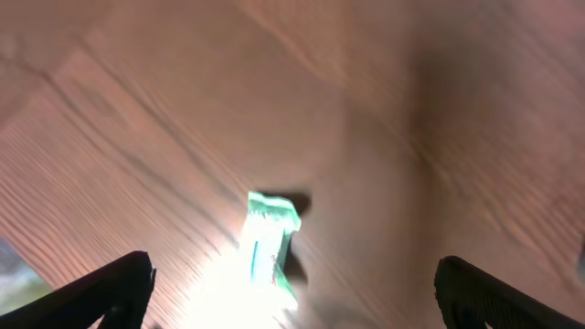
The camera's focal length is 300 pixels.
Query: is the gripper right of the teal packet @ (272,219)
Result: Yes.
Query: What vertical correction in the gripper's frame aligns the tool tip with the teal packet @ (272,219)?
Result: 13.3 centimetres down.
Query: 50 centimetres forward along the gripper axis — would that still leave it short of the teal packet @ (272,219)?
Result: No.
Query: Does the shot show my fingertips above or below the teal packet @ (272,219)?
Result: Below.
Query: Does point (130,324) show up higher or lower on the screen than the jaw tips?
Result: Lower.
